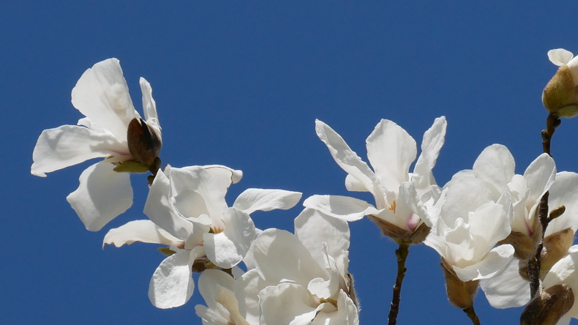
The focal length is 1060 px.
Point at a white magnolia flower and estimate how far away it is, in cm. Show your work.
Location: (196, 225)
Edge pixels: (104, 244), (293, 191)
Apparent span = √((293 - 104)² + (244 - 191)²) = 196 px
Physical span ≈ 9.8 cm
Distance = focal length × physical span / apparent span = 1060 × 9.8 / 196 = 53.0 cm
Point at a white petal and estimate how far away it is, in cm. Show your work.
Location: (72, 148)
Edge pixels: (33, 154), (125, 143)
Apparent span = √((125 - 33)² + (154 - 143)²) = 93 px
Physical span ≈ 5.0 cm
Distance = focal length × physical span / apparent span = 1060 × 5.0 / 93 = 57.0 cm
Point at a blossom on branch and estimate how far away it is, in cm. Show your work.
Location: (104, 143)
Edge pixels: (86, 228), (118, 60)
Apparent span = √((118 - 86)² + (228 - 60)²) = 171 px
Physical span ≈ 9.2 cm
Distance = focal length × physical span / apparent span = 1060 × 9.2 / 171 = 57.0 cm
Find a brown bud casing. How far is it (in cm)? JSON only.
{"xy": [546, 310], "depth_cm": 52.6}
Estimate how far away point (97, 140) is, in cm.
57.0
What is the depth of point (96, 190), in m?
0.58
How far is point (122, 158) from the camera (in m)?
0.58
